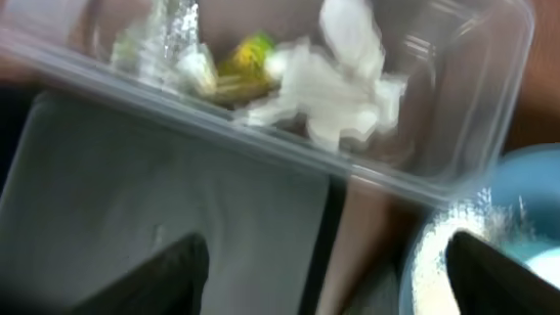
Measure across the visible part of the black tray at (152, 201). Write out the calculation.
Actual span ~ 25.3 cm
Edge pixels: (6, 184), (306, 274)
Apparent span = sqrt((306 - 6)**2 + (274 - 184)**2) = 313 px
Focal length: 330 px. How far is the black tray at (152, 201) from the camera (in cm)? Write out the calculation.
Depth = focal length * actual span / apparent span = 330 * 25.3 / 313 = 26.7 cm
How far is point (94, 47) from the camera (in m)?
0.277
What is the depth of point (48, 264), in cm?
26.2
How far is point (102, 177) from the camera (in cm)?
26.9
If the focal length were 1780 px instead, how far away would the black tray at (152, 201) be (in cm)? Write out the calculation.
Depth = focal length * actual span / apparent span = 1780 * 25.3 / 313 = 143.9 cm
